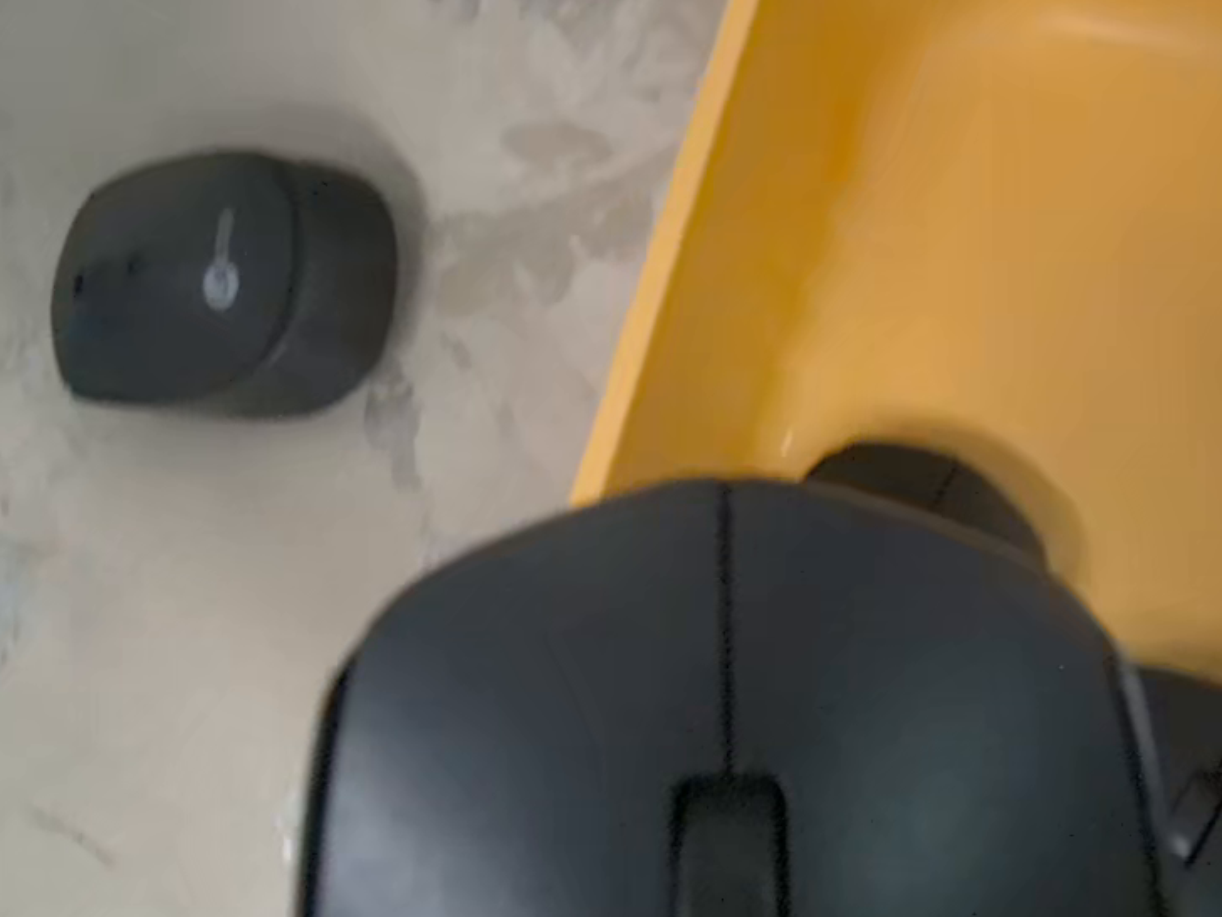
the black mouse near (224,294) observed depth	0.261 m
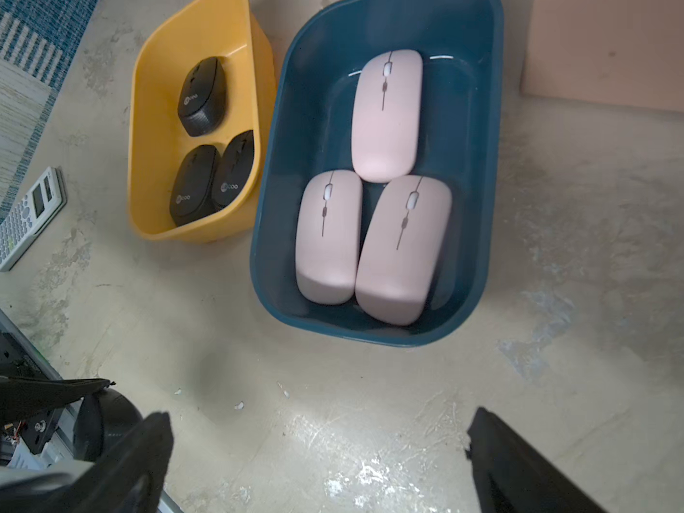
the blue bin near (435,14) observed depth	0.249 m
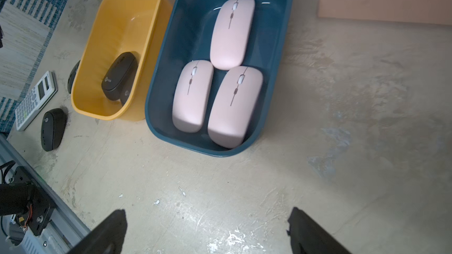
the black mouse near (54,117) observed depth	0.413 m
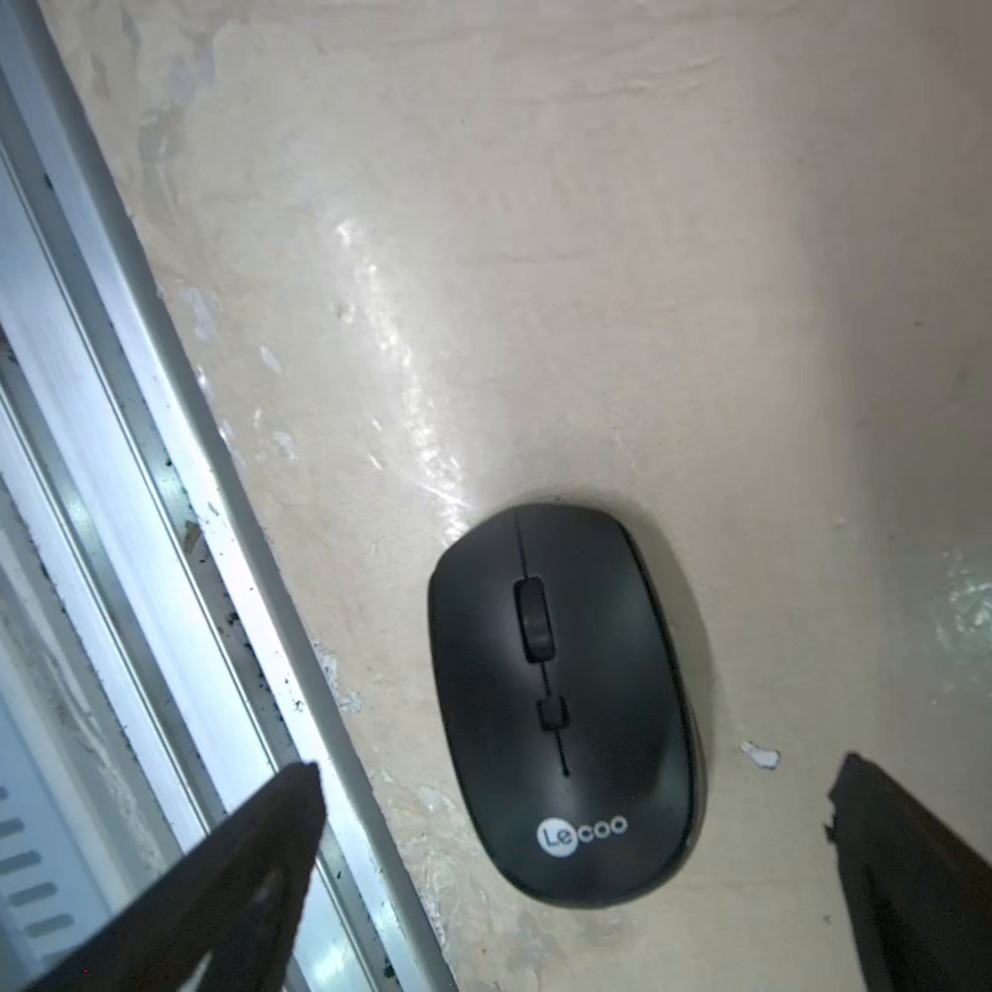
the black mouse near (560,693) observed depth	0.127 m
